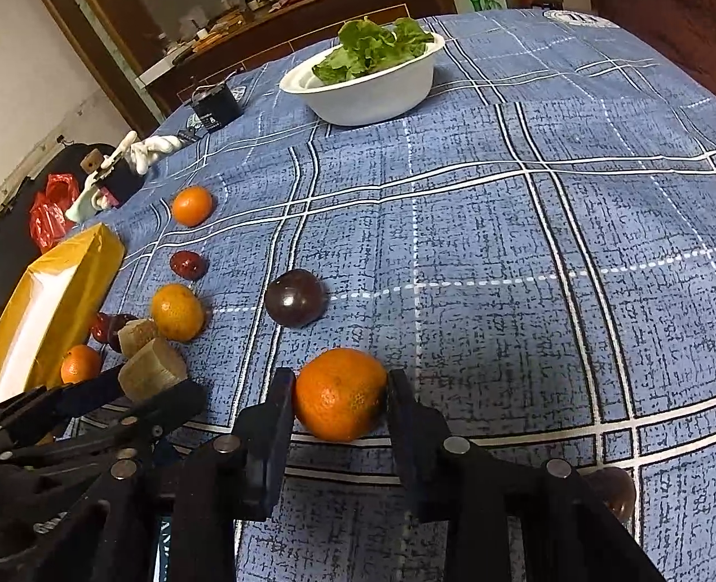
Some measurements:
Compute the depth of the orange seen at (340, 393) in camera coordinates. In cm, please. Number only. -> 10.2
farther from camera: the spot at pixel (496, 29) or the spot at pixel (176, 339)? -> spot at pixel (496, 29)
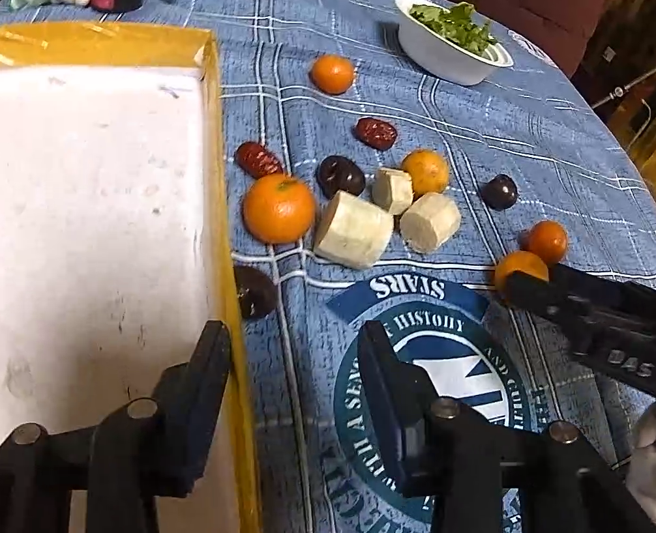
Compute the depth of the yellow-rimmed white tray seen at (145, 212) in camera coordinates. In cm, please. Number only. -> 19.2
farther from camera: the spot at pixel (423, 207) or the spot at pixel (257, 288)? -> spot at pixel (423, 207)
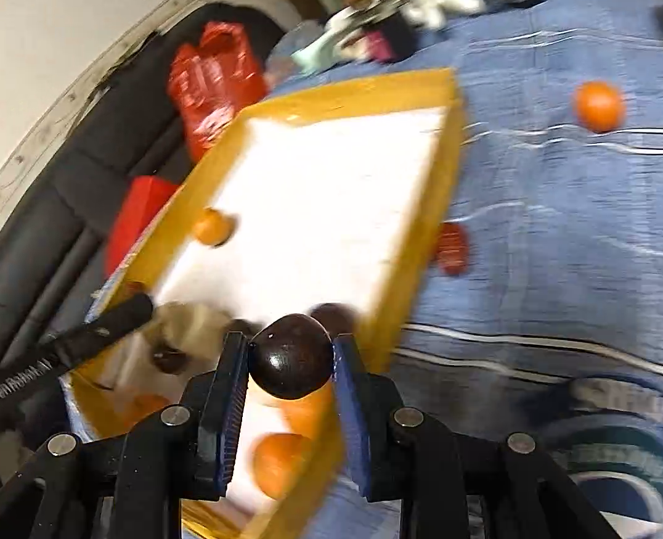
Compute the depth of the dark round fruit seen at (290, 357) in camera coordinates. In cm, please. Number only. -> 11.3
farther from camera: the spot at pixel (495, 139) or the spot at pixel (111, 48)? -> spot at pixel (111, 48)
